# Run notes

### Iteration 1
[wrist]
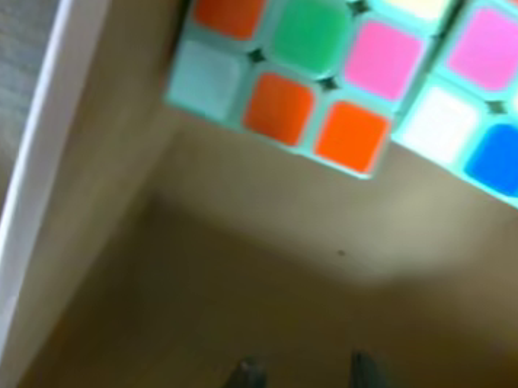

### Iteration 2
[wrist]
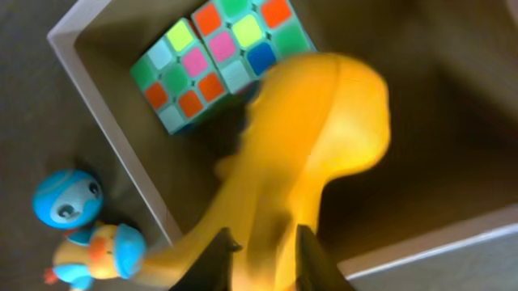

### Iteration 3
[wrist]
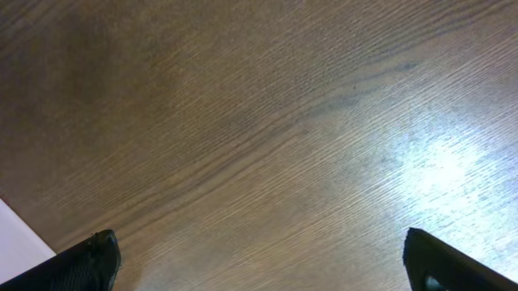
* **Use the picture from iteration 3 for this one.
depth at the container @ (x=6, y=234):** 23.3 centimeters.
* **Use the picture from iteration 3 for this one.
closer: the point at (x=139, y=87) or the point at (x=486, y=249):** The point at (x=139, y=87).
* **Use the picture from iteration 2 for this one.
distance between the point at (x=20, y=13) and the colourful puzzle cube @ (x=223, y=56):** 27.4 centimeters.
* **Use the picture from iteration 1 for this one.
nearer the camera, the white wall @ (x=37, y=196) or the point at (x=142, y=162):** The white wall @ (x=37, y=196).
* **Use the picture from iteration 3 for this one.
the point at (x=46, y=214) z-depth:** 23.3 centimeters.
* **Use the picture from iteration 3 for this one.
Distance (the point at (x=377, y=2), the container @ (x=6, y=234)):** 34.9 centimeters.
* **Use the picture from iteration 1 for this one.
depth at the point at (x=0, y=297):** 9.4 centimeters.
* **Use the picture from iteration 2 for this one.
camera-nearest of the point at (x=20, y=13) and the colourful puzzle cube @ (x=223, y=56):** The colourful puzzle cube @ (x=223, y=56).
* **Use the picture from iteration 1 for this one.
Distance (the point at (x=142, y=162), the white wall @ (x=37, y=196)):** 7.5 centimeters.
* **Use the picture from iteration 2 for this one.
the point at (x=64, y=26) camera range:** 14.2 centimeters.
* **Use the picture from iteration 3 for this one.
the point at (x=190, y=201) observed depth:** 23.4 centimeters.
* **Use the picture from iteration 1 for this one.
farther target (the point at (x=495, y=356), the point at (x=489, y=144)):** The point at (x=495, y=356).
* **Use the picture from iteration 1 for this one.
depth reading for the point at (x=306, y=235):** 18.7 centimeters.
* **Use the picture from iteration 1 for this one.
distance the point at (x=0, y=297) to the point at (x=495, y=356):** 18.7 centimeters.
